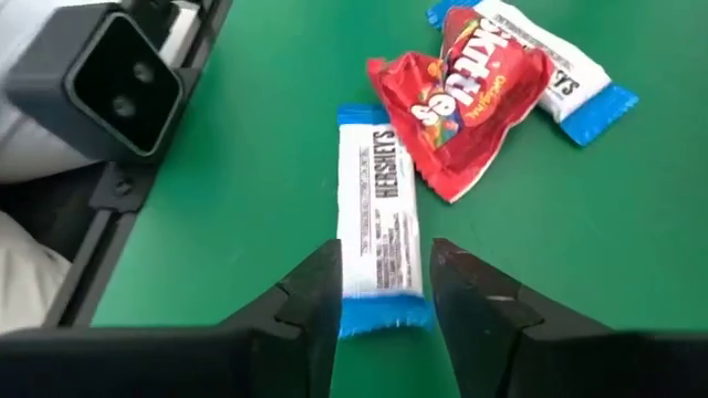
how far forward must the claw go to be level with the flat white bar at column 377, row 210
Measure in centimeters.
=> 2.7 centimeters.
